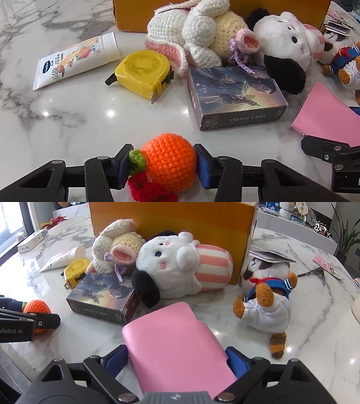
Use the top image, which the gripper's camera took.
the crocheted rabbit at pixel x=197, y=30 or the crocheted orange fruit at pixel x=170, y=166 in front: The crocheted orange fruit.
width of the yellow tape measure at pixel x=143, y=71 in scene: 0.055 m.
